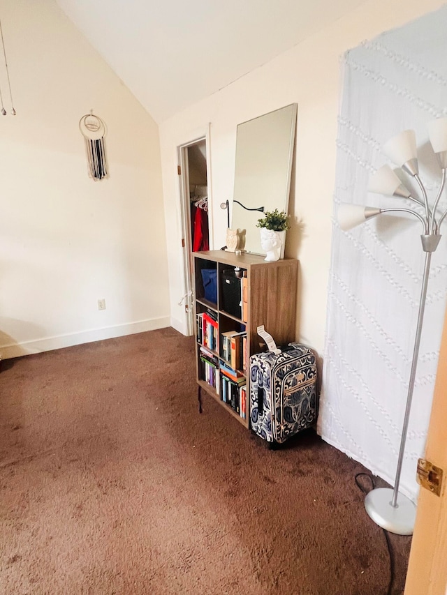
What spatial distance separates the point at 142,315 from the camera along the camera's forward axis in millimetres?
3904

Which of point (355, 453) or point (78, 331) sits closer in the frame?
point (355, 453)

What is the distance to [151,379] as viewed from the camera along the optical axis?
9.30 feet

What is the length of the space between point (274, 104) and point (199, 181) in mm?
2042

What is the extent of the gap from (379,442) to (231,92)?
246 centimetres

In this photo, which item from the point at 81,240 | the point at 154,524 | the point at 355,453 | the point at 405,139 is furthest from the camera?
the point at 81,240

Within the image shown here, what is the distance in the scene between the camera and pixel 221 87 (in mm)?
2516

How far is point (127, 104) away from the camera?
334 cm

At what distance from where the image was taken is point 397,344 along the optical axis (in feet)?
5.17

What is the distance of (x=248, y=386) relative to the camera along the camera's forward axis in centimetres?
203

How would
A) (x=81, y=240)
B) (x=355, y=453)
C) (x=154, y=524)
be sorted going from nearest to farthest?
1. (x=154, y=524)
2. (x=355, y=453)
3. (x=81, y=240)

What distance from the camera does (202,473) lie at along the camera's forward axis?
1811 millimetres

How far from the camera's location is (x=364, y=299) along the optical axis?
1.68 metres

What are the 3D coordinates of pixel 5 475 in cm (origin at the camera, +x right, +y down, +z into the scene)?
(-119, 97, 183)

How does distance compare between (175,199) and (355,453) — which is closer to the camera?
(355,453)

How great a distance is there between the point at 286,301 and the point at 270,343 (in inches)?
11.4

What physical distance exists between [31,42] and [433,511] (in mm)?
3921

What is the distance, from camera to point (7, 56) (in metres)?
2.77

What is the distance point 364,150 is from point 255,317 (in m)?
1.03

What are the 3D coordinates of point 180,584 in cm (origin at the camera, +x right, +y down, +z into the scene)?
(-16, 109, 128)

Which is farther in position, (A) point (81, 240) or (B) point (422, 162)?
(A) point (81, 240)

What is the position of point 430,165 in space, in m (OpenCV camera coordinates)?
(0.83, -0.53, 1.35)

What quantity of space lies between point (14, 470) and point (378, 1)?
2.92 m
